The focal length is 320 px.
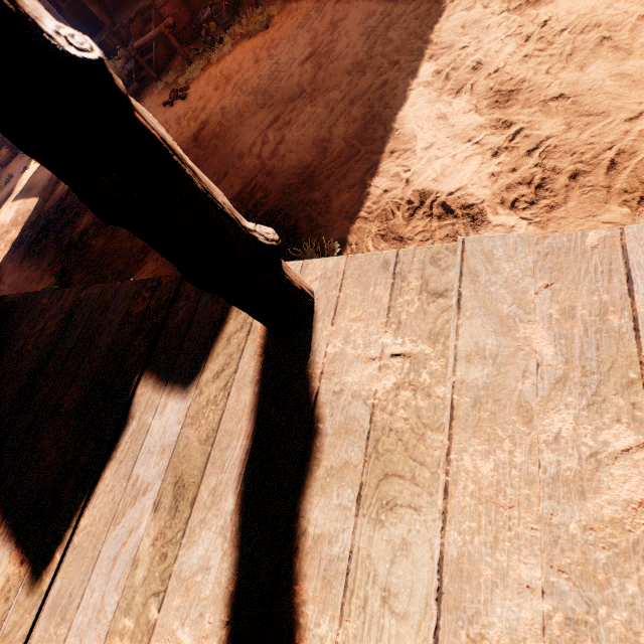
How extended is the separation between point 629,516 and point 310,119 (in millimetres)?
4689

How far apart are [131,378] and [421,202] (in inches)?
101

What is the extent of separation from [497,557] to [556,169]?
2516 mm

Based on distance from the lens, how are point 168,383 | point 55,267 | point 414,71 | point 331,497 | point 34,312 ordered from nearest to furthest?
1. point 331,497
2. point 168,383
3. point 34,312
4. point 414,71
5. point 55,267

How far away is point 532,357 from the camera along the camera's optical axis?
1.02 meters

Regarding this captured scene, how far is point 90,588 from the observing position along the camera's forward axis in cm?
145

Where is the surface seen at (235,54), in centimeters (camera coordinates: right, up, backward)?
(-179, 557, -671)

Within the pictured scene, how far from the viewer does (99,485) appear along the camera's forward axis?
1.72 metres

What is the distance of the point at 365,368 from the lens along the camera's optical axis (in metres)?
1.26

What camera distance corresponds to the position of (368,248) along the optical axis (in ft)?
9.10

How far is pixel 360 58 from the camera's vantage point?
4.25m

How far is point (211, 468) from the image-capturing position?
1.40m

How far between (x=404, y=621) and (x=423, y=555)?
0.17 meters

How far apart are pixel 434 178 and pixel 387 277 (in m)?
1.84

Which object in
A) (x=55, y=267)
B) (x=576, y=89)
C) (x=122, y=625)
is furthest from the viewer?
(x=55, y=267)

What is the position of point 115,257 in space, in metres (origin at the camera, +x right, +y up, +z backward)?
(-3.35, 1.05, -5.22)

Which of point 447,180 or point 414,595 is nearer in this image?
point 414,595

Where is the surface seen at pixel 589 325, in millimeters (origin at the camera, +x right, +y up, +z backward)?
(822, -11, -991)

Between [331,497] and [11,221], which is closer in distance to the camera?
[331,497]

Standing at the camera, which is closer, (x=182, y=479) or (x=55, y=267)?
(x=182, y=479)

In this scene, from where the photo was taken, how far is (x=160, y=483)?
4.95 ft

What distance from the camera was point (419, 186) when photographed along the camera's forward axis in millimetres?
2809

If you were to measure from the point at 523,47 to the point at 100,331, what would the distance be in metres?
4.40
